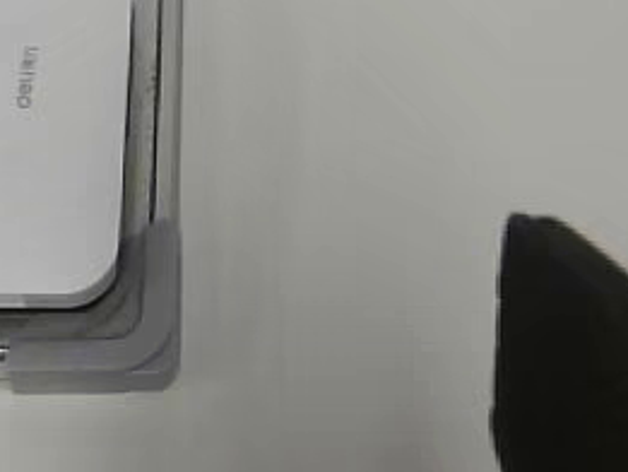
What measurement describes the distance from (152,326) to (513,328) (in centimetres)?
22.7

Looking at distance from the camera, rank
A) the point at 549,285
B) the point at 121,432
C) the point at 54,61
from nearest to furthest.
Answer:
the point at 549,285 → the point at 121,432 → the point at 54,61

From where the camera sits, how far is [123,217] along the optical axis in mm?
354

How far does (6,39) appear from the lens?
1.234 feet

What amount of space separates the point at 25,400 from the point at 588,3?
236 millimetres

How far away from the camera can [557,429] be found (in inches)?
4.38

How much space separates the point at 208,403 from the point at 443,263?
3.30 inches

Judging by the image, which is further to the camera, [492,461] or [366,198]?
[366,198]

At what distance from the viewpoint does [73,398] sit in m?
0.339

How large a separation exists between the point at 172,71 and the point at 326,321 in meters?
0.098

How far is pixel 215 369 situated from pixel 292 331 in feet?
0.084

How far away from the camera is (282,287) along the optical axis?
361mm

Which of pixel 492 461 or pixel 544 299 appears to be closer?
pixel 544 299

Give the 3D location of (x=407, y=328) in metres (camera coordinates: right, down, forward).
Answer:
(0.027, 0.026, 0.358)

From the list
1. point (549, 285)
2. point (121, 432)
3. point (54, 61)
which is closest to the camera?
point (549, 285)

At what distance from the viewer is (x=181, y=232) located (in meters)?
0.366

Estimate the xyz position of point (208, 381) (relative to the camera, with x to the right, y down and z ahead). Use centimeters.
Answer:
(-3.0, 4.1, 34.5)

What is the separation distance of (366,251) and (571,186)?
0.071m

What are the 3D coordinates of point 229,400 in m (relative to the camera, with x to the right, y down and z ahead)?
(-0.024, 0.046, 0.343)

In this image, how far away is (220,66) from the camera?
39.7 cm

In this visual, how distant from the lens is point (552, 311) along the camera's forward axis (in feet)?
0.358

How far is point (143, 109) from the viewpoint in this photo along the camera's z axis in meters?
0.375

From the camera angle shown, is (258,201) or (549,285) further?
(258,201)
